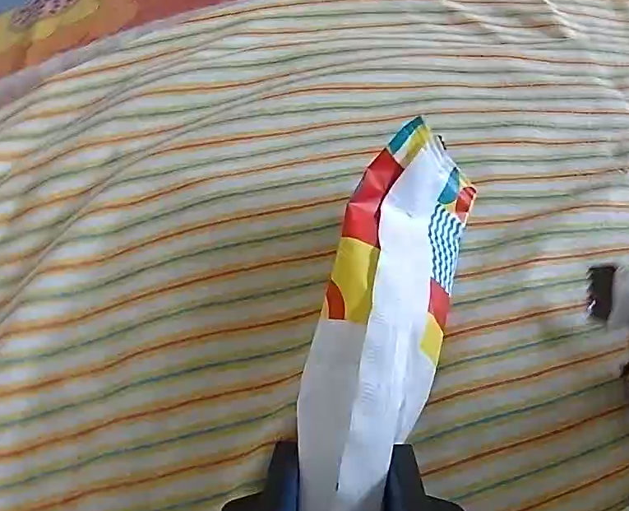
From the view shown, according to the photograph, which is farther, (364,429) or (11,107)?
(11,107)

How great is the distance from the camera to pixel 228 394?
134 mm

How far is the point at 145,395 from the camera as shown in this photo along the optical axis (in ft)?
0.440

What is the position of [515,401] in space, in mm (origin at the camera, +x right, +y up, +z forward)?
(58, -40, 133)

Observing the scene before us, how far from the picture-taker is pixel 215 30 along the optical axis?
0.214 metres

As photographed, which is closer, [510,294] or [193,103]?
[510,294]

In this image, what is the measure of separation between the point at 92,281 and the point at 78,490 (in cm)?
6.5

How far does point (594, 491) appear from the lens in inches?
4.67

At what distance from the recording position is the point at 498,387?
13.5 cm

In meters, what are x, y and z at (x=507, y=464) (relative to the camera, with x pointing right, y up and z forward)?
(0.053, -0.056, 0.124)

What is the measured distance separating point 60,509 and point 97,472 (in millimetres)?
17

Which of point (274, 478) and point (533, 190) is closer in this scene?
point (274, 478)

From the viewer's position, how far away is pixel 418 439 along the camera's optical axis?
128mm

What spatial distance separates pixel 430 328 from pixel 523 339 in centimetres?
3.8

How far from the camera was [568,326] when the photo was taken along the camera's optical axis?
0.476 feet

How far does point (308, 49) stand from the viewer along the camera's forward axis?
207 mm

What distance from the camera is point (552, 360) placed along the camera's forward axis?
139 mm

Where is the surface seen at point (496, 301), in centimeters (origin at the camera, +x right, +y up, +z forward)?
(5.6, -1.3, 14.9)

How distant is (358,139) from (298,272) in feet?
0.191

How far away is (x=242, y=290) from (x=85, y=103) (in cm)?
11.5

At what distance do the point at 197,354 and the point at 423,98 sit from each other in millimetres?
130

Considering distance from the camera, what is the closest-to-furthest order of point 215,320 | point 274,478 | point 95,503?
point 274,478, point 95,503, point 215,320

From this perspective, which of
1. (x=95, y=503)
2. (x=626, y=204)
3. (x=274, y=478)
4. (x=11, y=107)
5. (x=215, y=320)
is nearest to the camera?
(x=274, y=478)
